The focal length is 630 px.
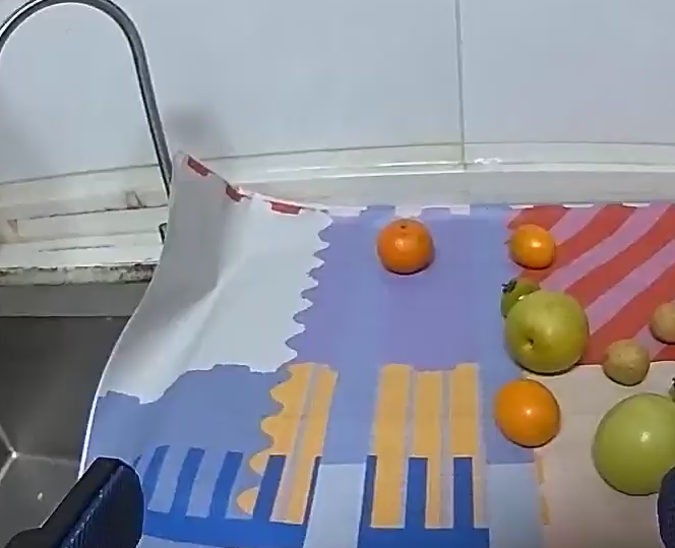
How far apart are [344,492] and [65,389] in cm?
34.3

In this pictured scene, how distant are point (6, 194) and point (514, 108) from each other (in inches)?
20.18

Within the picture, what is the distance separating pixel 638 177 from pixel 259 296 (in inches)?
12.74

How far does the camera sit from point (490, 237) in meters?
0.483

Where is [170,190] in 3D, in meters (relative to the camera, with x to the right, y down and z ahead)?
(-0.123, -0.061, 0.446)

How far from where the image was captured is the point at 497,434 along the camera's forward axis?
0.317 m

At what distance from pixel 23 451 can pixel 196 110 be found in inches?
16.30

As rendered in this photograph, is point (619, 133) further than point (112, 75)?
No

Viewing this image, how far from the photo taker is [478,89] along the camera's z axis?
47.6 cm

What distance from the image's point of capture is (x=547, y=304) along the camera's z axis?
1.097ft

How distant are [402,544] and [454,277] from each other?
0.223 metres

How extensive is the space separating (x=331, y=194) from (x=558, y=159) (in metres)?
0.194

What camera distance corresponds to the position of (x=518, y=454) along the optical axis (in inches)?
11.91

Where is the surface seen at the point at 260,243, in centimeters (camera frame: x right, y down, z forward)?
(-6.4, -2.5, 51.5)

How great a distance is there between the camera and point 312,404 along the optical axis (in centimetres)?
35.7

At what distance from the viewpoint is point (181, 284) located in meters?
0.451

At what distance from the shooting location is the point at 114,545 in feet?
0.309

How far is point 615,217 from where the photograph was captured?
0.480 meters

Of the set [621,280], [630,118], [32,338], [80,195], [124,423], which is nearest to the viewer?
[124,423]

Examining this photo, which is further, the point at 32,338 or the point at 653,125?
the point at 32,338

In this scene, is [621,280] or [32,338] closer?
[621,280]

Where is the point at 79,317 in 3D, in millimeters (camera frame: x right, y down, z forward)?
(-221, 36, 503)

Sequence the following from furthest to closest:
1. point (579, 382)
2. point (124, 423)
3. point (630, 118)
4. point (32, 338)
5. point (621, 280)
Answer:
point (32, 338) > point (630, 118) > point (621, 280) > point (124, 423) > point (579, 382)
